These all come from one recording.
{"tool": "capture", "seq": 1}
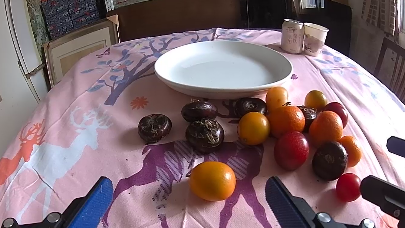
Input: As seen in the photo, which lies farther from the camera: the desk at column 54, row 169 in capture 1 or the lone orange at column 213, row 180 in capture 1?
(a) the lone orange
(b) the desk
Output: (b) the desk
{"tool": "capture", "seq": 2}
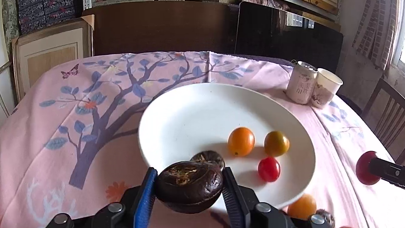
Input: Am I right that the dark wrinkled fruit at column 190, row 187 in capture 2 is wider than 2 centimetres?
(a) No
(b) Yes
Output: (b) Yes
